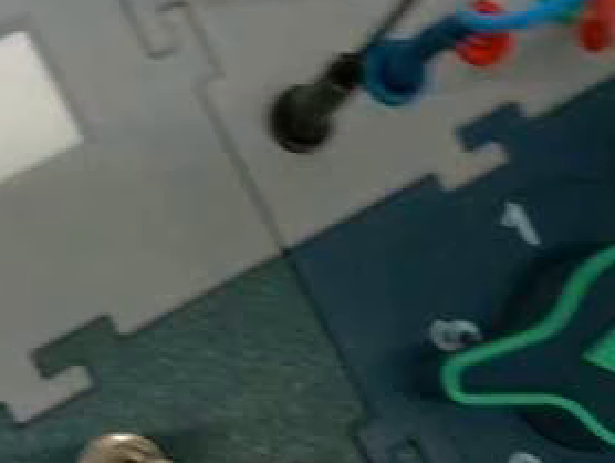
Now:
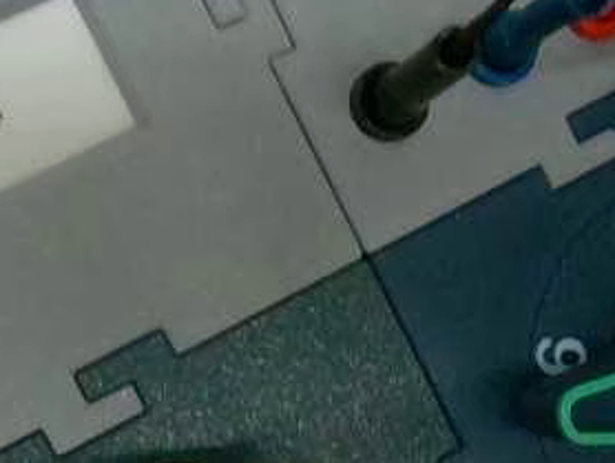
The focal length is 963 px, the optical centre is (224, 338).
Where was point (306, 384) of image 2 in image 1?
[233, 361]
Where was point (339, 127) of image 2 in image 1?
[258, 141]
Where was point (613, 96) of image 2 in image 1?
[497, 113]
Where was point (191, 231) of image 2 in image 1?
[131, 231]
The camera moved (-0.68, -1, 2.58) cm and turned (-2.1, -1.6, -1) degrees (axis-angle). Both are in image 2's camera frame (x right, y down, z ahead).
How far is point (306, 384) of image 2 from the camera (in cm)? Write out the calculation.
In image 1: (233, 361)
Lens distortion: small
Corrected for the turn = (233, 361) rotated by (2.1, 1.6, 1) degrees = (260, 326)
Parallax in y = 326 - 384 = -58 px
Pixels from centre = 326 - 338 = -12 px
Depth = (focal length · move down - pixels from centre · move ahead) / parallax = (963 · (-1) - (-12) · 2.58) / (-58) = (-963 - (-30.96)) / (-58) = -932.04 / (-58) = 16.1 cm
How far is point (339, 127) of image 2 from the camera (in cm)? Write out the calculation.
In image 1: (258, 141)
Lens distortion: small
Corrected for the turn = (258, 141) rotated by (2.1, 1.6, 1) degrees = (289, 104)
Parallax in x = 289 - 339 = -50 px
Pixels from centre = 289 - 224 = 65 px
Depth = (focal length · move right - pixels from centre · move ahead) / parallax = (963 · (-0.68) - 65 · 2.58) / (-50) = (-654.84 - 167.7) / (-50) = -822.54 / (-50) = 16.5 cm
